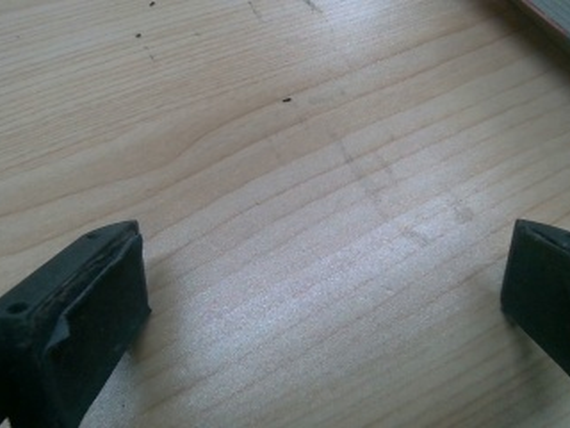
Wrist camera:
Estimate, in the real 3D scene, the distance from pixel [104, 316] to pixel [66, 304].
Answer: 1.1 cm
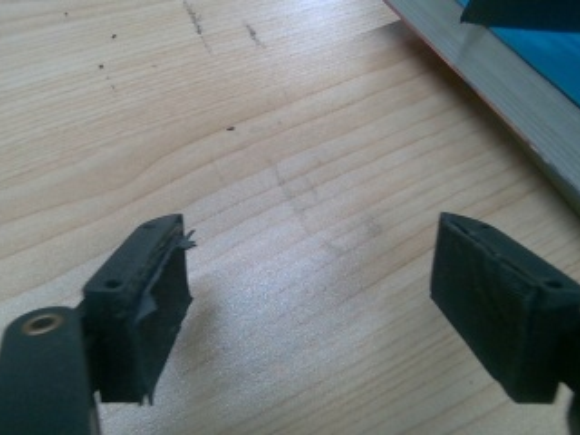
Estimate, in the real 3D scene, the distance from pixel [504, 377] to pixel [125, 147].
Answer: 13.3 cm
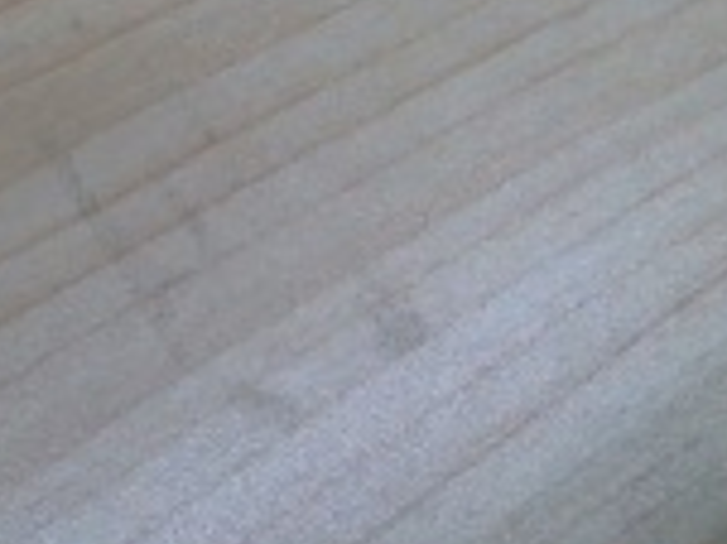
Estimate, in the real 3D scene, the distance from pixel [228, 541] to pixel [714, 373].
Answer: 5.3 cm
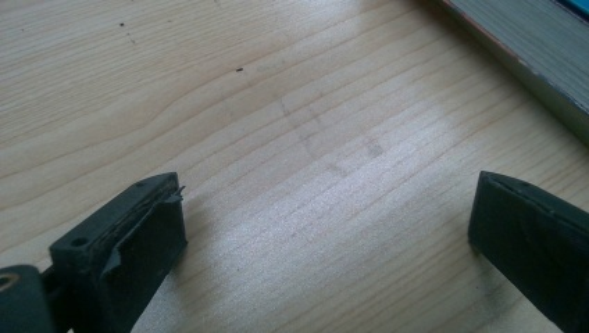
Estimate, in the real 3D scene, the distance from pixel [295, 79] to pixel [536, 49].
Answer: 8.5 cm
